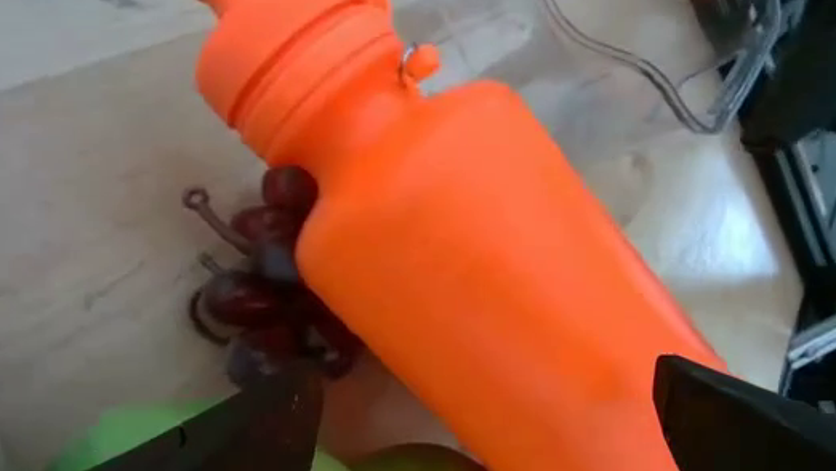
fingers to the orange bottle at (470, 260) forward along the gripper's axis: 0.6 inches.
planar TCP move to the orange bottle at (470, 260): Left by 0.1 inches and up by 0.8 inches.
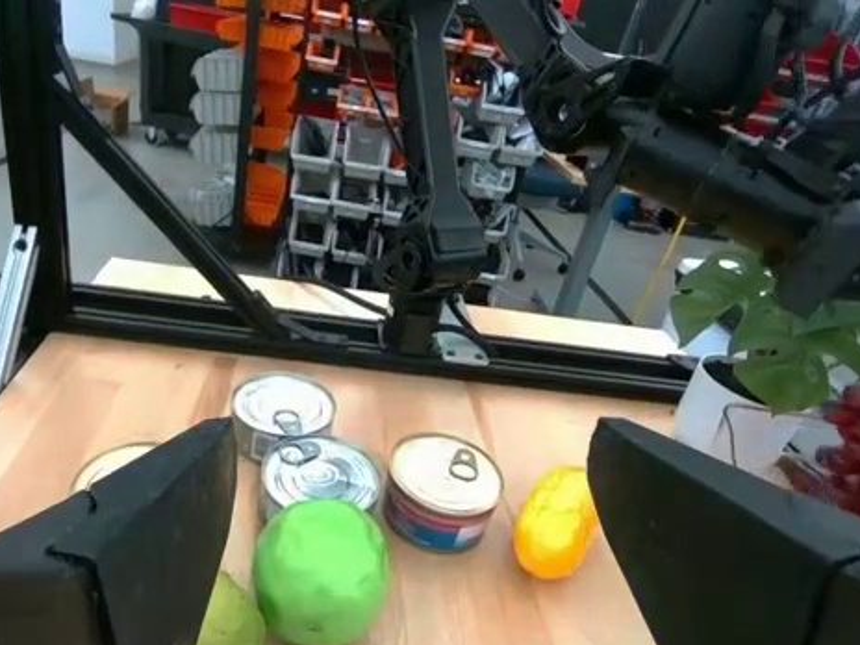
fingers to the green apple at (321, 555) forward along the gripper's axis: 6.3 inches.
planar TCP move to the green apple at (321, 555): Left by 1.0 inches and down by 6.5 inches.
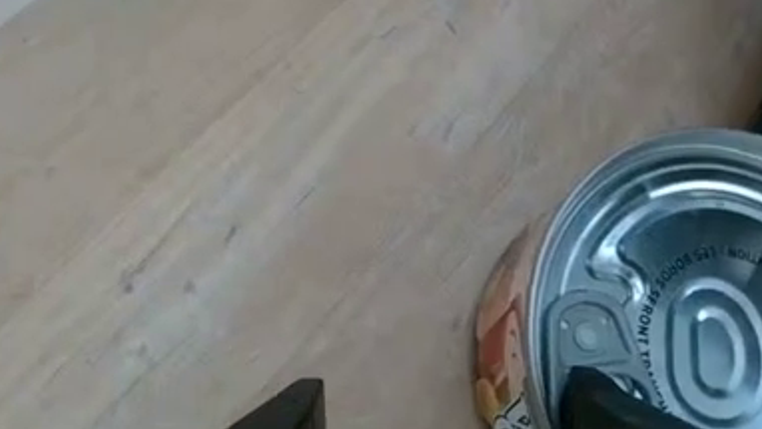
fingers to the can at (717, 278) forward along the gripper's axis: 1.2 inches.
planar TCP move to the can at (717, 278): Right by 2.4 inches and up by 0.4 inches.
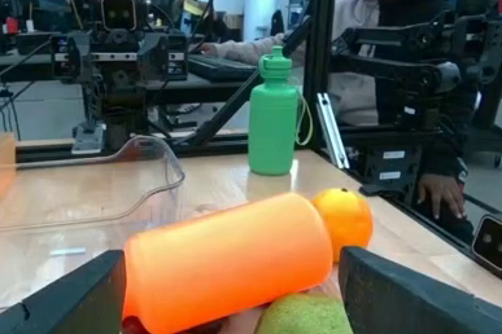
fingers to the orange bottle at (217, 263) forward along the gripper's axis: 5.7 inches.
